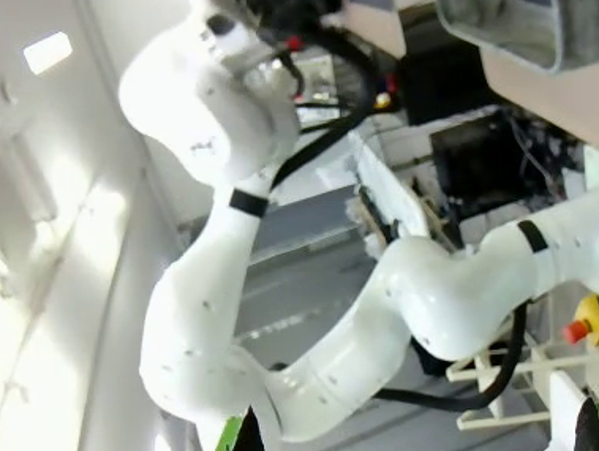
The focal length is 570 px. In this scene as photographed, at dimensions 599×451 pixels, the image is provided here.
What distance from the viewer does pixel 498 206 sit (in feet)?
8.785

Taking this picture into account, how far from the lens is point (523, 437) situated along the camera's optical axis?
11.312 feet

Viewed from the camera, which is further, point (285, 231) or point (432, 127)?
point (285, 231)

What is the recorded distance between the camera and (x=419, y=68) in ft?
5.518

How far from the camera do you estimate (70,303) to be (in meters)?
2.952

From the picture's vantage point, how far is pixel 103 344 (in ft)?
10.365

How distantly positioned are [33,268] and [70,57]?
7.509 feet

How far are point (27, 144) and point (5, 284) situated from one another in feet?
3.327

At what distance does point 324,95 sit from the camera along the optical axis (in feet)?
6.436

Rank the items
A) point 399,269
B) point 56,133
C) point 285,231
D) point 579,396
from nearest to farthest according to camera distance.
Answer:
point 399,269 < point 579,396 < point 56,133 < point 285,231

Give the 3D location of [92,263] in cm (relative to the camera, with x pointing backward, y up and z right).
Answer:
(-344.0, -21.5, -128.3)

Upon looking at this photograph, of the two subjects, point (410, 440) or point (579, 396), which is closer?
point (579, 396)

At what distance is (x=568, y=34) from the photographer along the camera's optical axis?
438 millimetres

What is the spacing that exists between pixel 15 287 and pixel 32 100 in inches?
57.39

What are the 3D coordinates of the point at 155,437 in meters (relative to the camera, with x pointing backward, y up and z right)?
(-3.299, -1.259, -0.897)

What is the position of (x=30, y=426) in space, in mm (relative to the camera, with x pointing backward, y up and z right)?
(-2143, -800, -1138)

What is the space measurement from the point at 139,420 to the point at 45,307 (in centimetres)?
97.7

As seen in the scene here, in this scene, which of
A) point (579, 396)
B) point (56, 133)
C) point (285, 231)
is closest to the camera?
point (579, 396)

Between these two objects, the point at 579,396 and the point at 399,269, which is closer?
the point at 399,269

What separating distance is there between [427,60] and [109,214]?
116.34 inches

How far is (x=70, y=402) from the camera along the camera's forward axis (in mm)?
2532

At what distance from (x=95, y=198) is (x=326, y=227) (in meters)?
1.972

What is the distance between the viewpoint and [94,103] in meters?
4.537
